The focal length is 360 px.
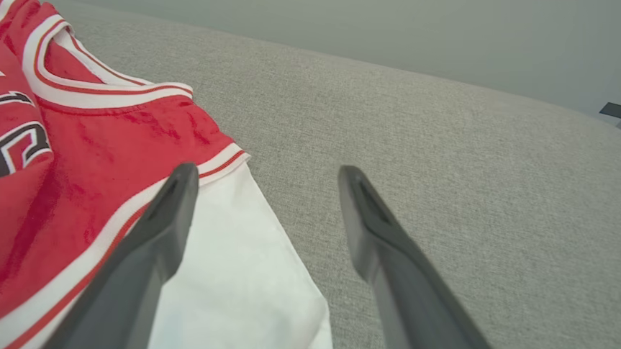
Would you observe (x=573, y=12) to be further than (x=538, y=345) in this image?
Yes

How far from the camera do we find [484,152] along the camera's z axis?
290 mm

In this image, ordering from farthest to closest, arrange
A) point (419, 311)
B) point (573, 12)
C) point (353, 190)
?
point (573, 12), point (353, 190), point (419, 311)

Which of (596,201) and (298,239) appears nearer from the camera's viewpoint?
(298,239)

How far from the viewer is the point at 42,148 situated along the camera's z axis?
156 mm

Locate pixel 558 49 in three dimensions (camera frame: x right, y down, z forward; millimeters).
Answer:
(338, -173, 517)

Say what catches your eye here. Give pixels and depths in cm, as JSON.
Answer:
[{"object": "garment", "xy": [34, 173], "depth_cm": 14.5}, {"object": "whole table", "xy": [479, 173], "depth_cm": 27.1}]

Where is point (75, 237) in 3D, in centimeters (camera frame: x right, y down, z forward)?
(-11.3, 3.1, 15.8)

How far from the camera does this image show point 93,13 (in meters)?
0.337

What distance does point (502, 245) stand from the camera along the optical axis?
22.8 centimetres

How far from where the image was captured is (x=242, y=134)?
0.793 feet

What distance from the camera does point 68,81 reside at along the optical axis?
0.211m

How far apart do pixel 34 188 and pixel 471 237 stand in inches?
9.20

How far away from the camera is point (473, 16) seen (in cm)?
50.2

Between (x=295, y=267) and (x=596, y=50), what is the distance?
21.82 inches

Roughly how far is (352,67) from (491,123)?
0.441ft

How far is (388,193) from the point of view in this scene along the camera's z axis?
0.234m

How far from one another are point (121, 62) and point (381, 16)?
0.388 metres
